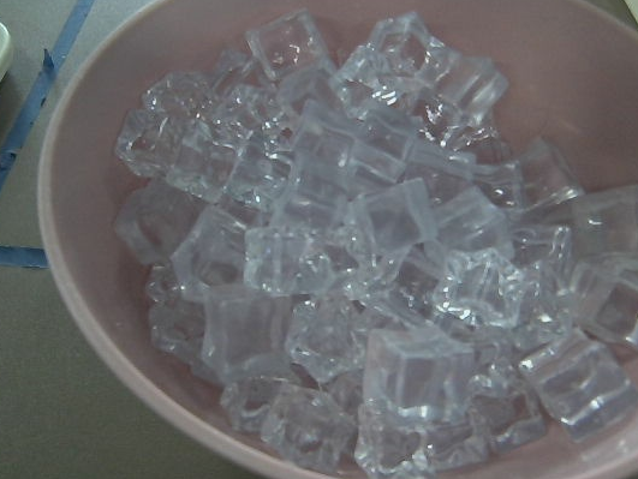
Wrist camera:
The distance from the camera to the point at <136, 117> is 19.4 centimetres.
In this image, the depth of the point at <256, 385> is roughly 16.6 centimetres.
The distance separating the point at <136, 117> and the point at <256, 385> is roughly 10.1 centimetres.
